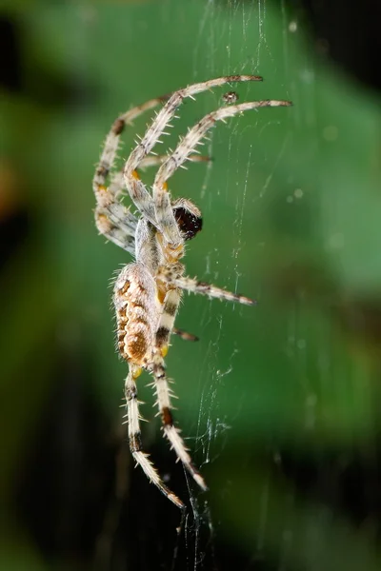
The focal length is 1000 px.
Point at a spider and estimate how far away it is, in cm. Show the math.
Position in the image: (158, 254)
Edge pixels: (147, 475), (170, 94)
Size in the image = √((170 − 147)² + (475 − 94)²) = 382 px
Real size ≈ 2.2 cm
Distance = focal length × real size ÷ size in the image = 1000 × 2.2 ÷ 382 = 5.8 cm
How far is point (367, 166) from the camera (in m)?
0.076
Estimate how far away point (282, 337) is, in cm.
7.6
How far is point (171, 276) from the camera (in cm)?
5.6
